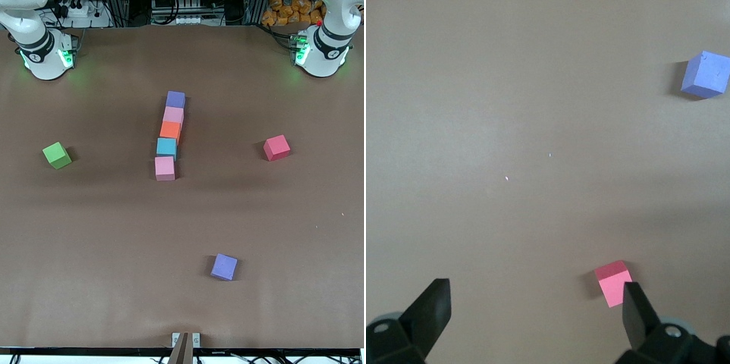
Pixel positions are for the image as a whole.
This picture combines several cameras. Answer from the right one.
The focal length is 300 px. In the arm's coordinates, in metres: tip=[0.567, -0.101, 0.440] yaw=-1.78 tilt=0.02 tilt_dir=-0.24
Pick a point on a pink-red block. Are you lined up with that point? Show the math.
Pink-red block: pixel (613, 282)
Spot straight below the gripper: (550, 201)
Gap right in the image ≈ 0.118 m
Gap up in the image ≈ -0.152 m
Image right, in the arm's axes = (cos(yaw), sin(yaw)) = (cos(-1.78), sin(-1.78)) = (-0.208, -0.978)
Image up, in the arm's axes = (-sin(yaw), cos(yaw)) = (0.978, -0.208)
Move = gap right × image right + gap up × image up = 0.118 × (-0.208, -0.978) + (-0.152) × (0.978, -0.208) = (-0.173, -0.084) m
Goal = tip + move = (0.567, -0.101) + (-0.173, -0.084) = (0.394, -0.185) m
Distance to move = √((-0.173)² + (-0.084)²) = 0.192 m
Lined up (within 0.02 m)? 0.192 ≥ 0.02, so no
